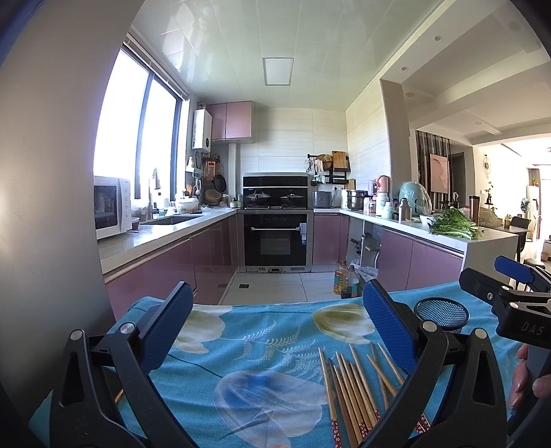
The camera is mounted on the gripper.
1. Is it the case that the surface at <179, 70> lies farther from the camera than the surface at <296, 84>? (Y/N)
N
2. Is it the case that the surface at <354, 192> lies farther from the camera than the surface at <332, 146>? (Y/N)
N
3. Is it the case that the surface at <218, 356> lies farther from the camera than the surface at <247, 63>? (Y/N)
N
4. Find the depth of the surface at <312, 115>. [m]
2.87 m
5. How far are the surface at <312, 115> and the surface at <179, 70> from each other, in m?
2.00 m
